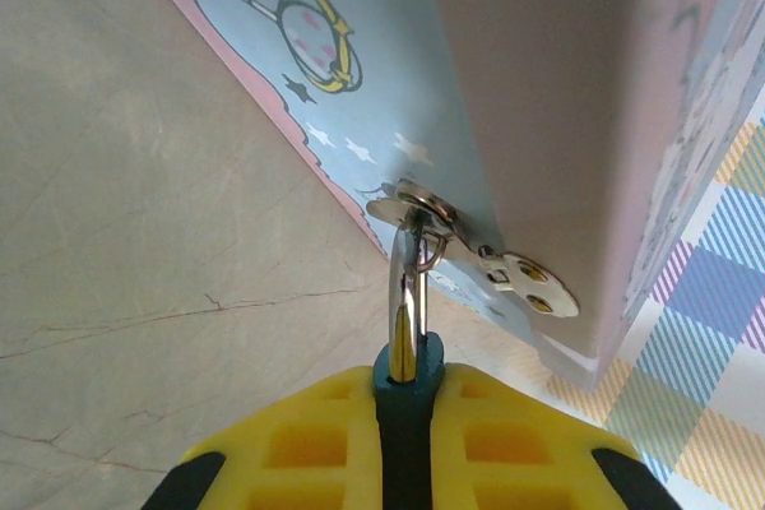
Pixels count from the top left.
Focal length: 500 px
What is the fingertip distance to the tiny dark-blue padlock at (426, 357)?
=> 0.5 inches.
